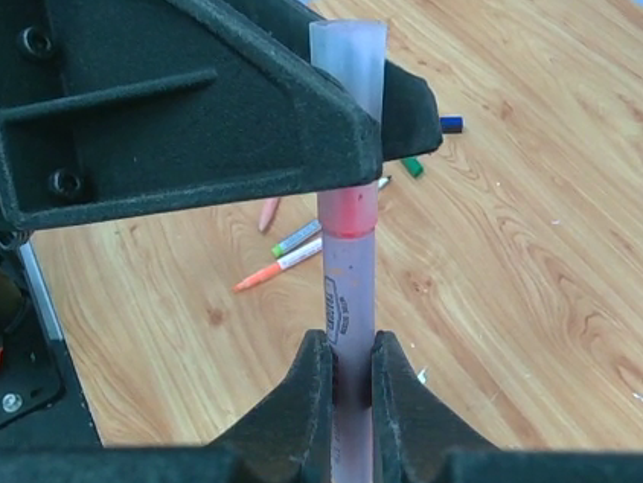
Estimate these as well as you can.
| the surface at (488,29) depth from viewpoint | 67.6 cm |
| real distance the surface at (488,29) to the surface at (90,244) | 48.6 cm |
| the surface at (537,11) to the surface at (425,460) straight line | 72.6 cm |
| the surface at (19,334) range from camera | 49.2 cm |
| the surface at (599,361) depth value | 43.1 cm |
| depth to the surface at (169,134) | 11.8 cm |
